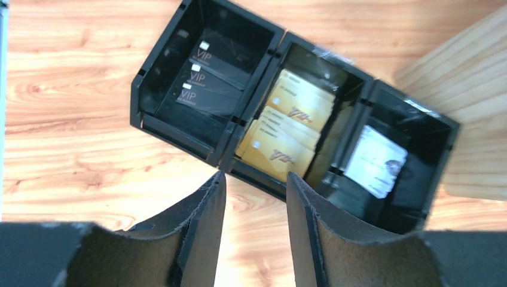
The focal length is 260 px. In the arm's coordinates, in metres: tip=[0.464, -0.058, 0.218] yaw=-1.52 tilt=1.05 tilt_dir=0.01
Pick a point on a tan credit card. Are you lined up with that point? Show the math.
Tan credit card: at (275, 153)
Going straight down, the gripper lands at: (244, 182)
Error right in the image ≈ 0.042 m
Error up in the image ≈ 0.039 m
Image right, in the arm's axes = (cos(yaw), sin(yaw)) = (cos(-1.52), sin(-1.52)) = (0.051, -0.999)
Image up, in the arm's axes = (-sin(yaw), cos(yaw)) = (0.999, 0.051)
Move = error right × image right + error up × image up = 0.042 × (0.051, -0.999) + 0.039 × (0.999, 0.051) = (0.041, -0.040) m
Target = tip + move = (0.464, -0.058) + (0.041, -0.040) = (0.505, -0.098) m
Length of the move = √(0.041² + (-0.040)²) = 0.057 m
Lined up (within 0.02 m)? 0.057 ≥ 0.02, so no
